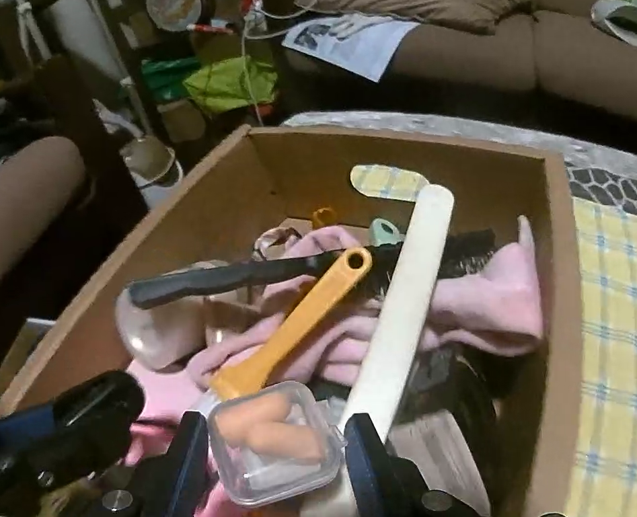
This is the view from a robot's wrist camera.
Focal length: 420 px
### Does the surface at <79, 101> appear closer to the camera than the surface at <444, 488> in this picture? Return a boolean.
false

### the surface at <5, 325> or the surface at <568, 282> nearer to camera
surface at <568, 282>

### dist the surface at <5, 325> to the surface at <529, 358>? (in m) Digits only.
0.784

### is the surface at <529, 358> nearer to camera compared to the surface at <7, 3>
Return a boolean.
true

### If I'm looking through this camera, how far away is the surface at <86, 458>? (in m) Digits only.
0.106

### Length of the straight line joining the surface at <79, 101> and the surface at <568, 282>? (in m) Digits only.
0.870

